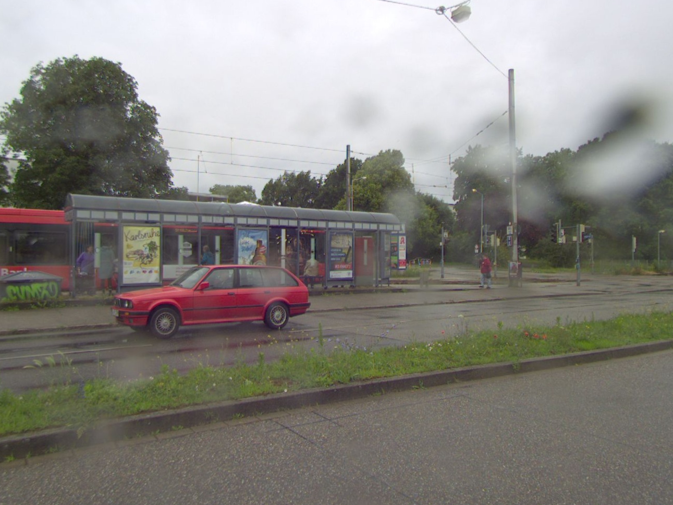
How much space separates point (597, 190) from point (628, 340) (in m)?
67.3

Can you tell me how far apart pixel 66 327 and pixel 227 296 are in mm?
3679

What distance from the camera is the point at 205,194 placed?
5624 cm

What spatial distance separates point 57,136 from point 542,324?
151 feet

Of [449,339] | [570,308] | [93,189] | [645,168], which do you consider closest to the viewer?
[449,339]

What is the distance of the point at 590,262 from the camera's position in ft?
194

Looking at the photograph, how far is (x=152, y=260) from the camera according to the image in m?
15.9

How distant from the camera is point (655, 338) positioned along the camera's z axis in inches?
343

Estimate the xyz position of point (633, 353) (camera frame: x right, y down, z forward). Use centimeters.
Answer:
(416, 137, 769)

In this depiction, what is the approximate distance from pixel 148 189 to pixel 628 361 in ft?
142

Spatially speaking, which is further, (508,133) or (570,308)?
(508,133)

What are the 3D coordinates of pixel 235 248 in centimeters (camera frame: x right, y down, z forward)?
(-354, -13, 1762)

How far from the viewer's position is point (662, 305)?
12318 mm

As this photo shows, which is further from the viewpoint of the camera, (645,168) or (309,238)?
(645,168)

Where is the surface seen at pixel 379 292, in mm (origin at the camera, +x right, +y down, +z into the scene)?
(1559, 1431, 19334)

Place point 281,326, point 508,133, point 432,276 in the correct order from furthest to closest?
point 432,276
point 508,133
point 281,326

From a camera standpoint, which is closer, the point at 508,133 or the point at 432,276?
the point at 508,133

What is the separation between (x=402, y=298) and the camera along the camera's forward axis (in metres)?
18.0

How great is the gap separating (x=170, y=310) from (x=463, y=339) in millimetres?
5578

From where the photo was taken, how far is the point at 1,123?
49706 mm

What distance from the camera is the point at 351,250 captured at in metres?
20.9

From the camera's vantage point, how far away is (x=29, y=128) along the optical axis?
1758 inches

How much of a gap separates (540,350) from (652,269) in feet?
157
